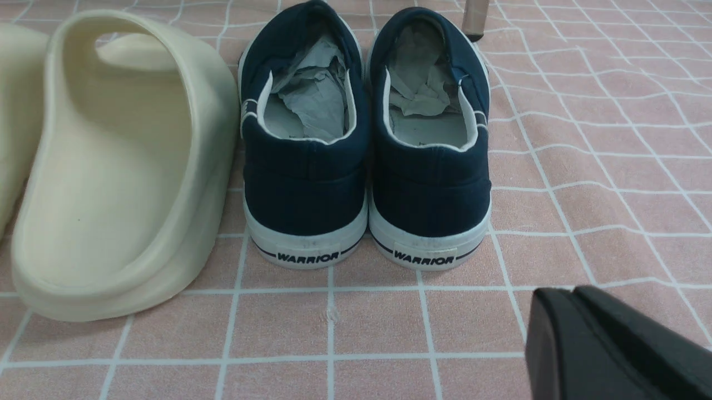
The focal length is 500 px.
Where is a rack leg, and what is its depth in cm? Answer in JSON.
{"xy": [475, 16], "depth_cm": 49.3}
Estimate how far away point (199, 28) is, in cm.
49.1
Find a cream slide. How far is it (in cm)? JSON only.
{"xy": [123, 167], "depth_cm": 30.5}
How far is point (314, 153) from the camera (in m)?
0.23
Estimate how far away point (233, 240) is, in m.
0.29
